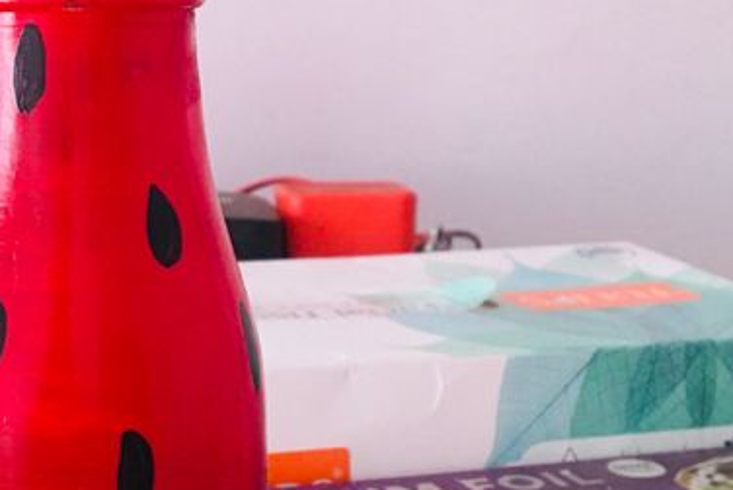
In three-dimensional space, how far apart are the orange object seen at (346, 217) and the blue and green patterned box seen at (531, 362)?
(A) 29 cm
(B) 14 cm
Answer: B
